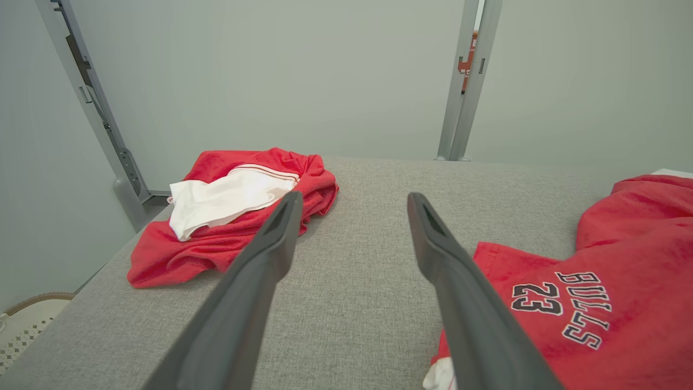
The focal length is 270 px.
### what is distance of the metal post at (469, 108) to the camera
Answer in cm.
67.7 cm

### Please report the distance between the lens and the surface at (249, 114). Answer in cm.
72.9 cm

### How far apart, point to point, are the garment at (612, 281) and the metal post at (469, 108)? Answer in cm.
58.0 cm

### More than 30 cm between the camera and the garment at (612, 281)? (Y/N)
N

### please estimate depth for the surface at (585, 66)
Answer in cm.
59.7 cm

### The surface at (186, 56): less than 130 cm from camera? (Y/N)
Y

